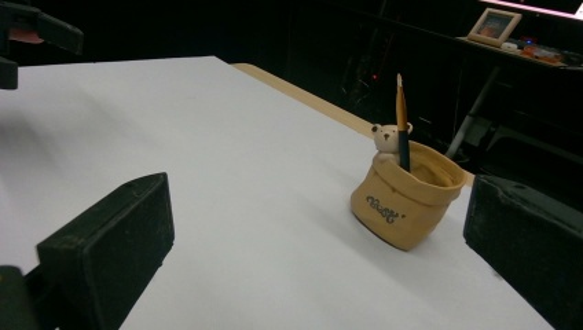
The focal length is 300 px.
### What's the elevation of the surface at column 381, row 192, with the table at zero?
4.8 cm.

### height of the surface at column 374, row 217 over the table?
2.1 cm.

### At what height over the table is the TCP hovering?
13.4 cm.

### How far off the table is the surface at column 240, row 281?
0.0 cm.

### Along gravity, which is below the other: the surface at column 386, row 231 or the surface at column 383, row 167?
The surface at column 386, row 231.

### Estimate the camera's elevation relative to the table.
20.0 cm.

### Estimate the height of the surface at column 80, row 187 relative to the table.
0.0 cm.

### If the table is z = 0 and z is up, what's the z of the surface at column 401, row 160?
8.2 cm.

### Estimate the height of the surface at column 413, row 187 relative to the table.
6.9 cm.

